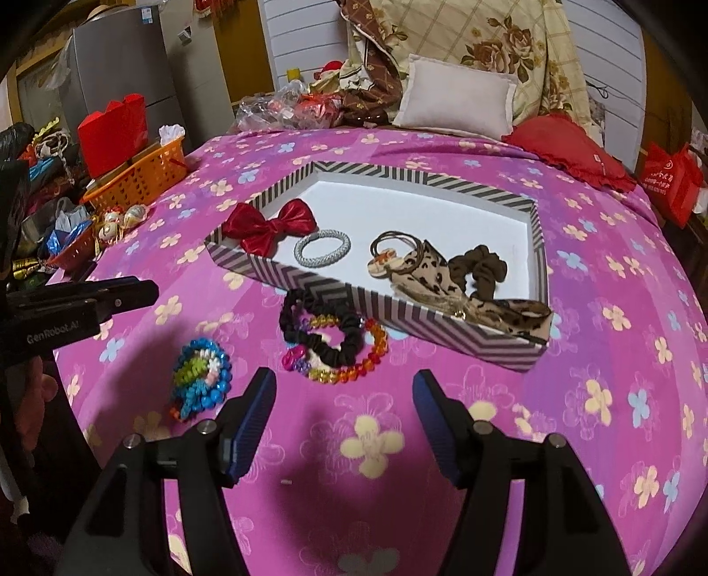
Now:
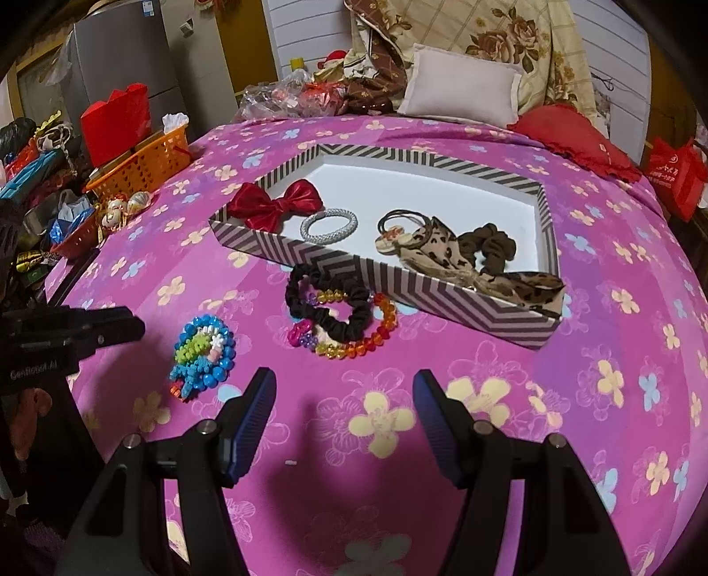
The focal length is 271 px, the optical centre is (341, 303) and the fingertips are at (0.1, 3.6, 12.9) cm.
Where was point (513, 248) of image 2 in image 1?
[503, 270]
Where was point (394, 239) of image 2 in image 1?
[385, 263]
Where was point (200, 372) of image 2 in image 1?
[198, 394]
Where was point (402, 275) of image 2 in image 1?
[392, 303]
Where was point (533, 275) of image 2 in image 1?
[521, 302]
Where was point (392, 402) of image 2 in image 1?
[382, 425]
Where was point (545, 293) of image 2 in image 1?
[533, 320]
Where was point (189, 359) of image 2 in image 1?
[187, 382]
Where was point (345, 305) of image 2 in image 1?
[337, 330]
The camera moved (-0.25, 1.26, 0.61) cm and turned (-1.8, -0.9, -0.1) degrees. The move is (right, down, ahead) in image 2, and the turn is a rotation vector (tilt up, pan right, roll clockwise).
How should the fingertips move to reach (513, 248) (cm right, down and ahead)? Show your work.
Match in image 1: (503, 270)
Lens distortion: too large to triangulate
Estimated depth ~ 20.2 cm
Right of the camera ~ 15.2 cm
Down from the camera ~ -4.9 cm
Offset = (right, down, depth) - fingertips = (15.2, -4.9, 20.2) - (0.1, 3.6, 12.9) = (15.1, -8.5, 7.3) cm
Between the fingers? no
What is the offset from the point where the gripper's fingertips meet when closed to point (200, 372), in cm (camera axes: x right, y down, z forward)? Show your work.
Match in image 1: (198, 394)
Lens distortion: too large to triangulate
Estimated depth ~ 16.6 cm
Right of the camera ~ -9.8 cm
Down from the camera ~ 4.8 cm
Offset = (right, down, depth) - fingertips = (-9.8, 4.8, 16.6) - (0.1, 3.6, 12.9) = (-9.9, 1.2, 3.7) cm
Between the fingers? no
